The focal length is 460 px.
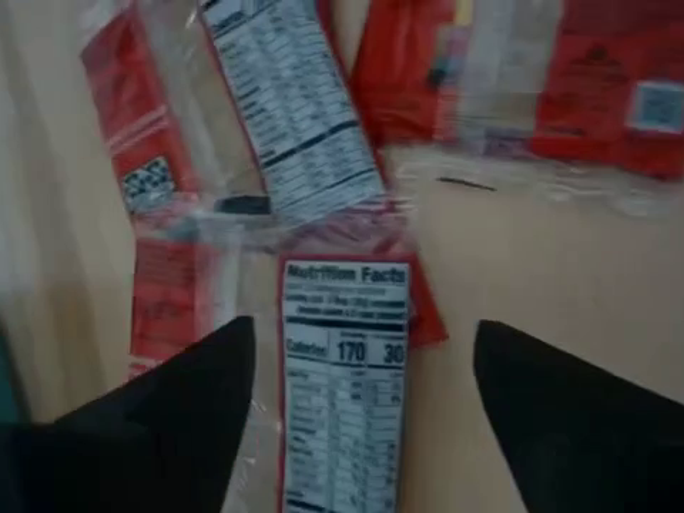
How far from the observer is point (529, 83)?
14.1cm

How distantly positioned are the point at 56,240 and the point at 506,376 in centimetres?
21.8

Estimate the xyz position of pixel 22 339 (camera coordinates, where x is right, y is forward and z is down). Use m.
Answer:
(-0.161, 0.226, 0.042)

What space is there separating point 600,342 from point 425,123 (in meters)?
0.085

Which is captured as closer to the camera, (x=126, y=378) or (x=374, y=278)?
(x=374, y=278)

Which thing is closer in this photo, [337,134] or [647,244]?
[647,244]

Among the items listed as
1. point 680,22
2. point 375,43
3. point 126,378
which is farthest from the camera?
point 126,378

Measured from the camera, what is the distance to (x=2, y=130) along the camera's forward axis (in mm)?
241

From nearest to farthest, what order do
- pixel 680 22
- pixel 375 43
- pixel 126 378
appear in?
pixel 680 22, pixel 375 43, pixel 126 378

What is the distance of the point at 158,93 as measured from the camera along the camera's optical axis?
0.599 feet

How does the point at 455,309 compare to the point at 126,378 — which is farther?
the point at 126,378

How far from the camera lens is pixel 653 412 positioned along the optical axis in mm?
63

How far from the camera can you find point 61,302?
21.6 cm

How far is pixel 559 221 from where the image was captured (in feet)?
0.450

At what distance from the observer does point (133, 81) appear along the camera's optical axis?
0.186 metres

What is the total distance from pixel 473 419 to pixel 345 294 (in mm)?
56

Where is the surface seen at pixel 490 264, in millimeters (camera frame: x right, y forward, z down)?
(46, 144, 2)

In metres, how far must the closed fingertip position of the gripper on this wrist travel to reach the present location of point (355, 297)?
0.033

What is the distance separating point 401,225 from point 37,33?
0.221 metres

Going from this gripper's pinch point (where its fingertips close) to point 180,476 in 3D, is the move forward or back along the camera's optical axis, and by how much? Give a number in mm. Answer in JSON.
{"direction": "back", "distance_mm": 47}

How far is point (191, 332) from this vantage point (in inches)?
6.86

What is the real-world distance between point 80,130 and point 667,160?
0.771 ft

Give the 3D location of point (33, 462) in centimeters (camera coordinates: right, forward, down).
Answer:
(-2.4, 3.5, 1.6)

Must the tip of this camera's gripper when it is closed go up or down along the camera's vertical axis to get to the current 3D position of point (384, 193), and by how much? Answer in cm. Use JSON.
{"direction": "up", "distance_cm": 4.1}

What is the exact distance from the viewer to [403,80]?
0.155 metres

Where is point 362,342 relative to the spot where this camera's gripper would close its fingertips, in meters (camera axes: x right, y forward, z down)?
(-0.001, 0.030, 0.006)
